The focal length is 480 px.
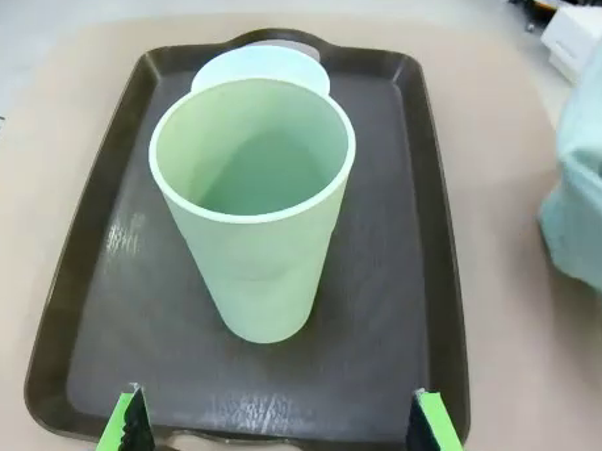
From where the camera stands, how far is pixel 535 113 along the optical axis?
17.94 inches

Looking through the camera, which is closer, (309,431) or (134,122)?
(309,431)

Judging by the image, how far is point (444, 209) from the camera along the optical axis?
1.137 ft

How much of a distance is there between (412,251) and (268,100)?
178 millimetres

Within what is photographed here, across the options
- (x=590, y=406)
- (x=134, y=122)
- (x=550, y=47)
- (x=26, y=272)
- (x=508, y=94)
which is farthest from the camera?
(x=550, y=47)

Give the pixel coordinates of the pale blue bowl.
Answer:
(260, 69)

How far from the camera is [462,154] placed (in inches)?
16.25

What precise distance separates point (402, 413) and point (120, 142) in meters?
0.317

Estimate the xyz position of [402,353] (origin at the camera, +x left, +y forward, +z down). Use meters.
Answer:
(-0.069, 0.306, 0.084)

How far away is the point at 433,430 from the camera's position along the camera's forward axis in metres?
0.108

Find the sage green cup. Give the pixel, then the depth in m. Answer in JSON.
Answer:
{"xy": [253, 224], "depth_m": 0.174}

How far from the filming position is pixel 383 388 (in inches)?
11.50

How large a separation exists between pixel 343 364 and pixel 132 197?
0.216m

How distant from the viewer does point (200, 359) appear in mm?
301

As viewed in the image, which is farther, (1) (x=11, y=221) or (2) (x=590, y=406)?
(1) (x=11, y=221)

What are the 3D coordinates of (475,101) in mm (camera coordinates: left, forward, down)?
(-178, 457, -128)

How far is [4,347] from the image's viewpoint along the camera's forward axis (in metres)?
0.303

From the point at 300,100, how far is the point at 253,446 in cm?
20.1

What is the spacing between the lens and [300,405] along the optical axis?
286mm
